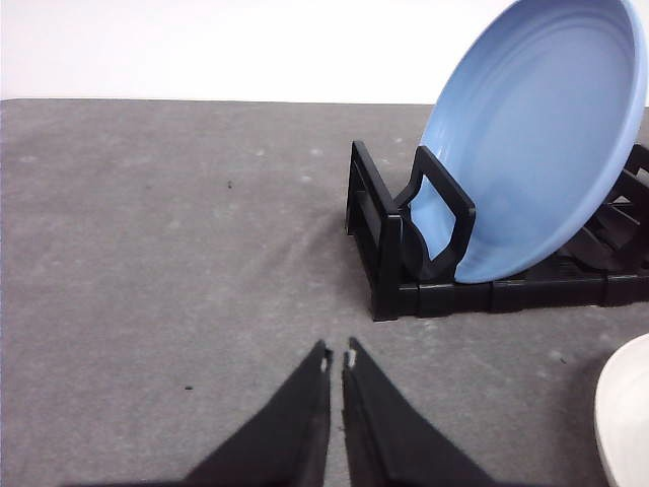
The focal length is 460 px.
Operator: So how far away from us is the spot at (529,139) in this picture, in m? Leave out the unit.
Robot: 0.305
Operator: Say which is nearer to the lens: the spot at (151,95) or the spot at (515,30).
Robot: spot at (515,30)
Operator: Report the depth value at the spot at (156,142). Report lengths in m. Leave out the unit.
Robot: 0.542
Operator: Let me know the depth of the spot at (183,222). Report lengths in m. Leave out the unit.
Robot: 0.393
